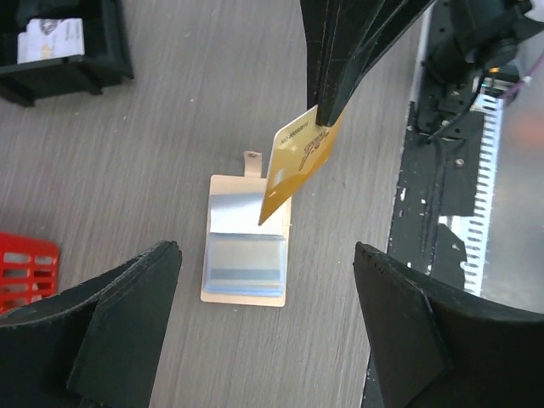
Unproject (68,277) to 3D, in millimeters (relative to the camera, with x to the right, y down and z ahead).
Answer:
(-254, 89, 410)

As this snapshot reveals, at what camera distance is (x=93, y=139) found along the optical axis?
433mm

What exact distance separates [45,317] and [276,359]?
38.5 cm

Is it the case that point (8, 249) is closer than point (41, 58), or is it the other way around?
point (8, 249)

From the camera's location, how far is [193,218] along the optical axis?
16.74 inches

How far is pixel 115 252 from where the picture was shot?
0.416 meters

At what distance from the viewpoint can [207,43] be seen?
1.491 ft

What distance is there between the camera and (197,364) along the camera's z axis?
1.324ft

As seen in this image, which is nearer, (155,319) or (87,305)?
(87,305)

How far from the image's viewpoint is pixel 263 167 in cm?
43.4

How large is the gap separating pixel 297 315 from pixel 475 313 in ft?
1.208

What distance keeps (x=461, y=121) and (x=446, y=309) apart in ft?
1.485

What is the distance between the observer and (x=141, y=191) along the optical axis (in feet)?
1.400

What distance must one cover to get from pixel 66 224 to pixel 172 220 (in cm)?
13.3

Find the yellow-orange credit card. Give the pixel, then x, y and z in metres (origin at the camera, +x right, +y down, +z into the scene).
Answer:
(297, 161), at (0.013, -0.022, 0.168)

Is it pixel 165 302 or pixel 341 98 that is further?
pixel 341 98

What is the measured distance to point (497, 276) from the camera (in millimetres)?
428

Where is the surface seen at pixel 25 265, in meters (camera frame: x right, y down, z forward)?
(-0.253, 0.061, 0.336)
